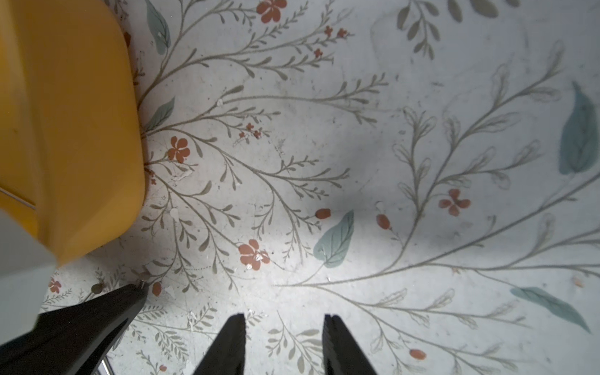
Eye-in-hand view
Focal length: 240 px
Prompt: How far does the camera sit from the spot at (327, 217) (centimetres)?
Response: 13.5 cm

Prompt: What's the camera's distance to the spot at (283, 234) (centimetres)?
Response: 14.2 cm

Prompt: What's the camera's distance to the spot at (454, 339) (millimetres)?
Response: 132 mm

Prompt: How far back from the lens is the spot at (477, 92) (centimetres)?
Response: 11.4 cm

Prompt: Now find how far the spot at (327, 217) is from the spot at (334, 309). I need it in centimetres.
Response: 5.2 cm

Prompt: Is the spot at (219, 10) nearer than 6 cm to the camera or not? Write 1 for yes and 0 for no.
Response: 0

